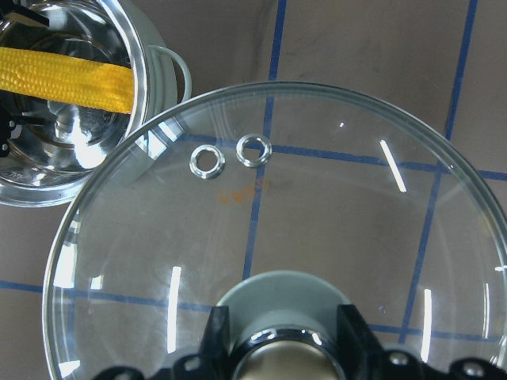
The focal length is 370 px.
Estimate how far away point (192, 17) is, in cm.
45.0
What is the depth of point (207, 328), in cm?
13.7
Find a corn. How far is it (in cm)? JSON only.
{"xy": [46, 75], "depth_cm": 37.4}
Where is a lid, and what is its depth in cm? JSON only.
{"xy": [407, 245], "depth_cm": 47.0}
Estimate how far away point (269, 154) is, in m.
0.250
